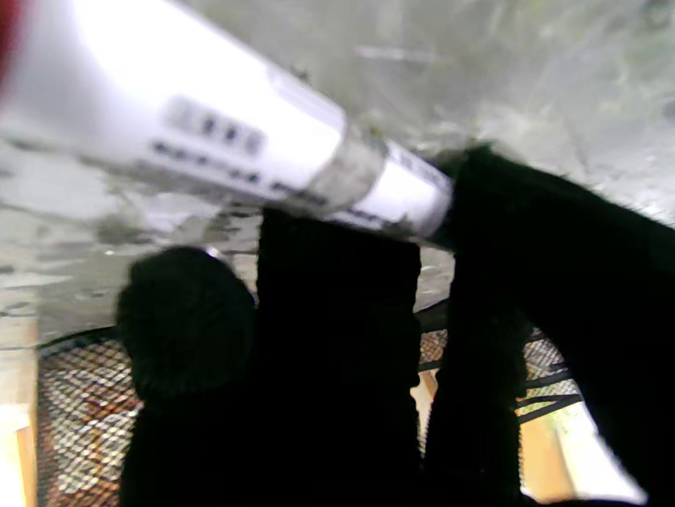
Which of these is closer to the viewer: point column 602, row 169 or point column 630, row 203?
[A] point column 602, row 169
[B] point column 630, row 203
A
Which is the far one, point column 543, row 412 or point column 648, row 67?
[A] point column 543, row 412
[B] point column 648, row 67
A
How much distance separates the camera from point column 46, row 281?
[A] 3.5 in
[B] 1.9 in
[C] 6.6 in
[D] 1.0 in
A
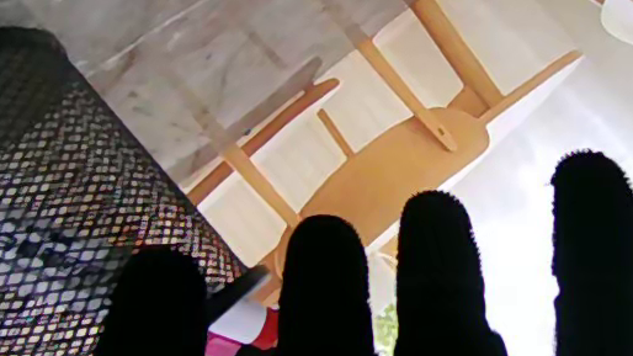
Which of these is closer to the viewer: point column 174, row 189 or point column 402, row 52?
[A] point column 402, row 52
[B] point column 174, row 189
B
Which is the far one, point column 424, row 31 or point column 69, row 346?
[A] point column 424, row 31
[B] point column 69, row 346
A
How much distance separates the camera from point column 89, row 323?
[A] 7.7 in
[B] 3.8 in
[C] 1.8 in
A
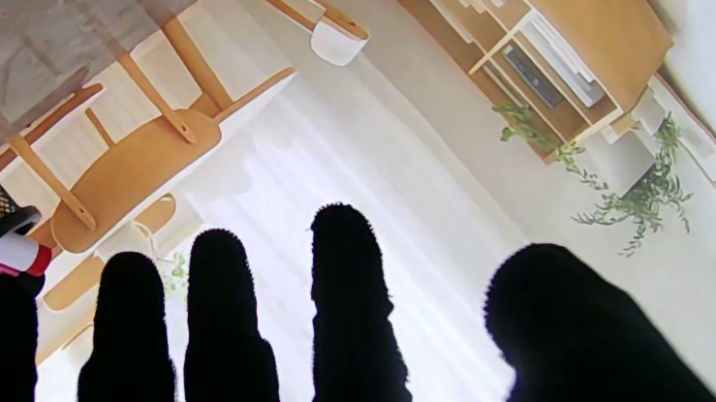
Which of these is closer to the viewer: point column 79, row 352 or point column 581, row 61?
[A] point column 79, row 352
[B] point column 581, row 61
A
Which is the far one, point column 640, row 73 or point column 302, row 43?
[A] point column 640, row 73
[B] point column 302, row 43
A
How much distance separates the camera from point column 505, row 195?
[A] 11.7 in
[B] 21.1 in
B
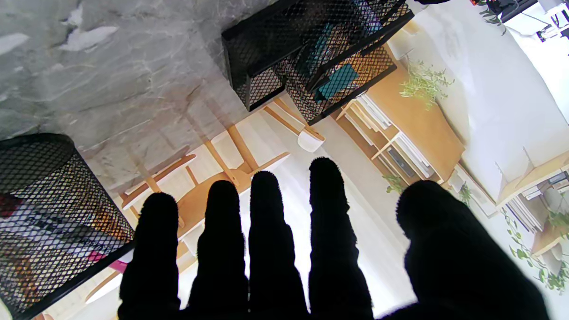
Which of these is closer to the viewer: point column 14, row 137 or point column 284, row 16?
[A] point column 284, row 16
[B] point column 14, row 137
B
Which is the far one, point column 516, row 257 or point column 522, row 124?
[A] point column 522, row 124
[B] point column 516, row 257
A
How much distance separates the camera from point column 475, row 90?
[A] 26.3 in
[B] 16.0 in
A
